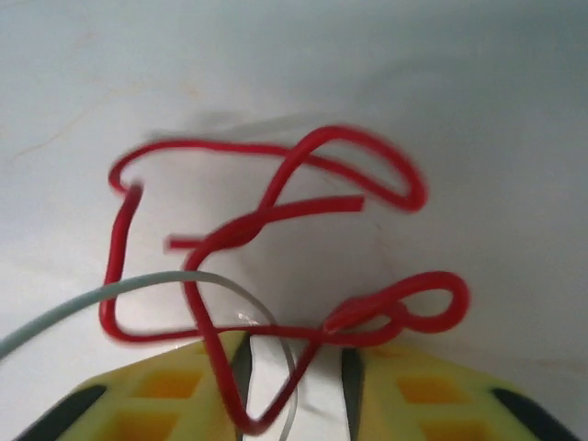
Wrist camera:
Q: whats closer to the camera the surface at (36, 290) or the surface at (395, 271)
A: The surface at (395, 271) is closest.
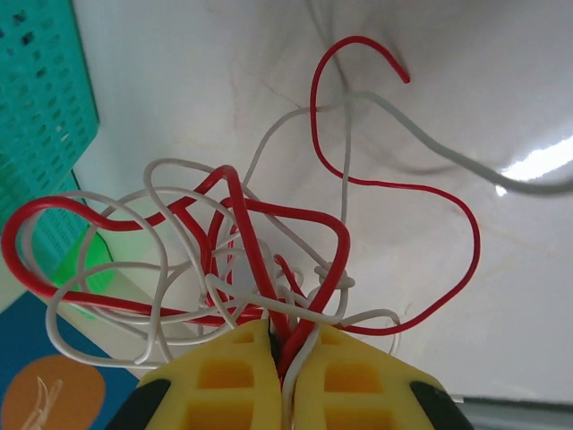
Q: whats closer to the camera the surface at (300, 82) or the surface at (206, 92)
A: The surface at (300, 82) is closest.
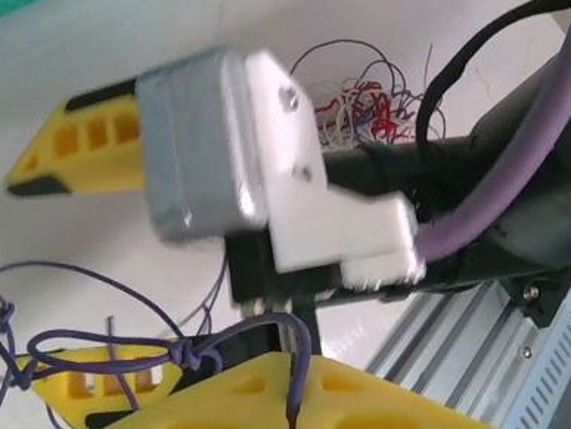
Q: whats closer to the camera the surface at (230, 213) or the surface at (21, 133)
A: The surface at (230, 213) is closest.
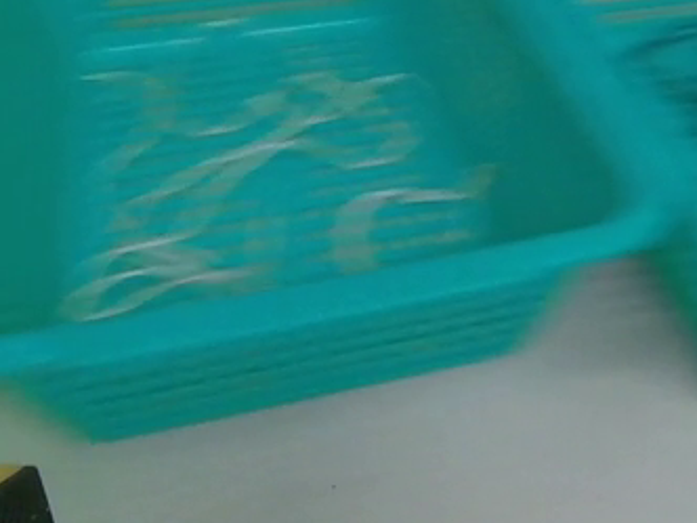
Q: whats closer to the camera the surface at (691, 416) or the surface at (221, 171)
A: The surface at (691, 416) is closest.
